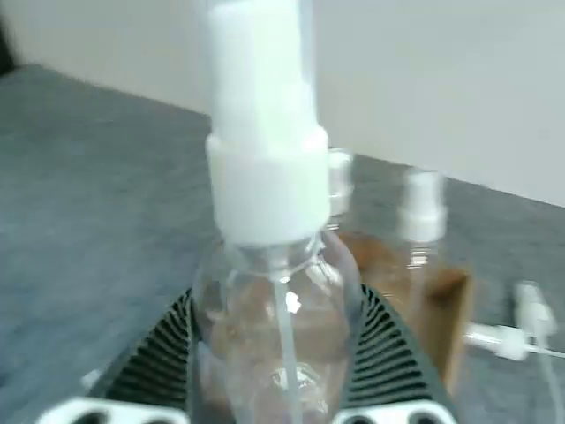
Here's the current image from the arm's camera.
Query: Which has the larger distance to the camera, the capped bottle at (274, 326) or the surface at (458, 23)? Tell me briefly.
Result: I'd go with the surface at (458, 23).
Query: What is the distance between the camera and the surface at (550, 287)? Tell me briefly.
Result: 13.2 in or so.
Query: What distance separates the surface at (36, 26) from the camera? Tell me briefly.
Result: Close to 22.5 in.
Query: If you measured from the camera, would the surface at (145, 289) or the surface at (410, 91) be closer? Tell me briefly.
Result: The surface at (145, 289).
Query: What distance is the surface at (169, 329) from the camera at? Tell me briefly.
Result: Close to 3.9 in.
